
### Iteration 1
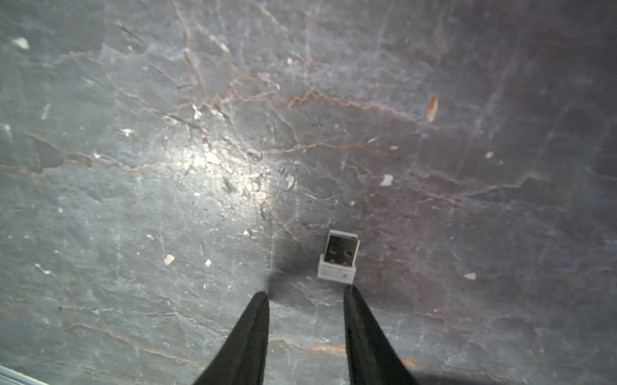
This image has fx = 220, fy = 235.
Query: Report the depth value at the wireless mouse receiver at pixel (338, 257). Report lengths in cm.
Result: about 9.0 cm

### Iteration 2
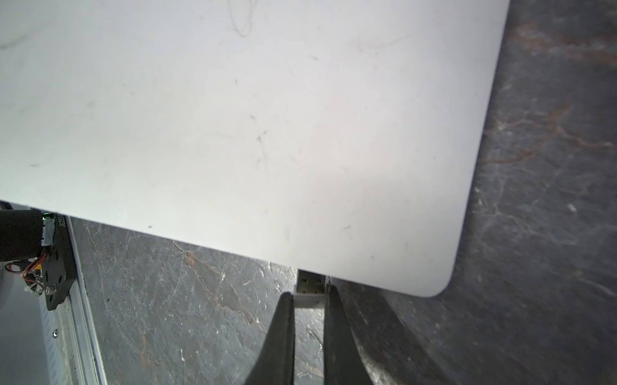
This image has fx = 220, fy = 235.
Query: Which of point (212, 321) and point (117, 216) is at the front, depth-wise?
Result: point (117, 216)
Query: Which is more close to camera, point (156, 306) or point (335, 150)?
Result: point (335, 150)
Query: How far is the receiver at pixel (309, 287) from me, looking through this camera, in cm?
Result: about 9.2 cm
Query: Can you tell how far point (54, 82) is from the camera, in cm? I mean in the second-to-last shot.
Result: about 7.6 cm
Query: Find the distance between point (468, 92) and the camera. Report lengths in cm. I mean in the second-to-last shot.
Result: about 6.4 cm
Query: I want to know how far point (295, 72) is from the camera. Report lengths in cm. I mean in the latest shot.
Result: about 7.9 cm
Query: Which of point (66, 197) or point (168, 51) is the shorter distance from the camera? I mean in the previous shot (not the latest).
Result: point (168, 51)
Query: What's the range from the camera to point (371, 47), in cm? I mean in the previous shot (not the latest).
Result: about 6.3 cm
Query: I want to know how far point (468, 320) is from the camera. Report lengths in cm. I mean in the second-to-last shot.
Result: about 9.5 cm
